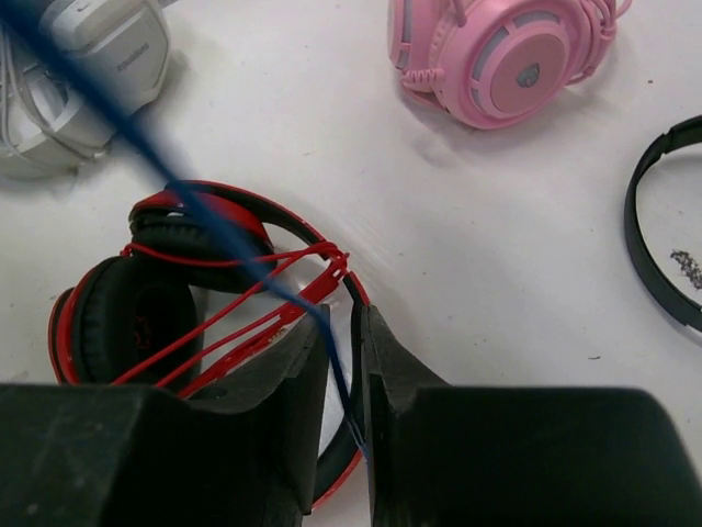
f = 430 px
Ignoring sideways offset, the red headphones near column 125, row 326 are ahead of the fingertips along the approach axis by 1 inch.
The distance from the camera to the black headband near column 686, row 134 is 11 inches.
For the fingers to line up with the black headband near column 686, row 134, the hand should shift 9 inches to the right.
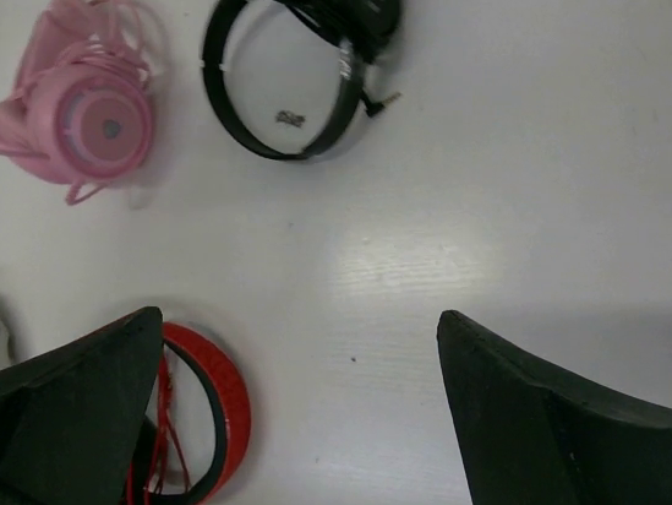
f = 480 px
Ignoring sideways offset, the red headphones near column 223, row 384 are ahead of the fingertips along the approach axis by 3 inches.
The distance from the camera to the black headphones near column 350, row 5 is 12 inches.
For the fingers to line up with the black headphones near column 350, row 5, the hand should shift 1 inch to the right.
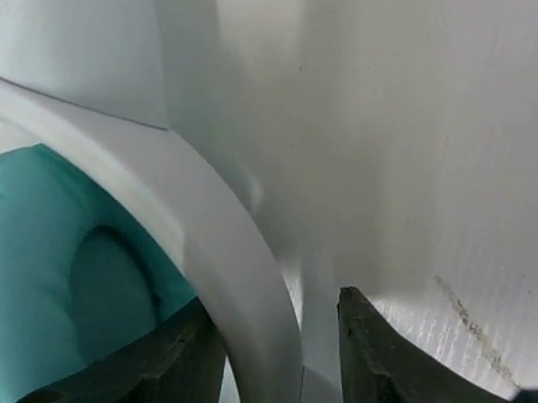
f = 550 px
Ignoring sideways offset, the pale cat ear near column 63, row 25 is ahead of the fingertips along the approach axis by 1 inch.
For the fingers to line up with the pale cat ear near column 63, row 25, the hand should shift 2 inches to the left.
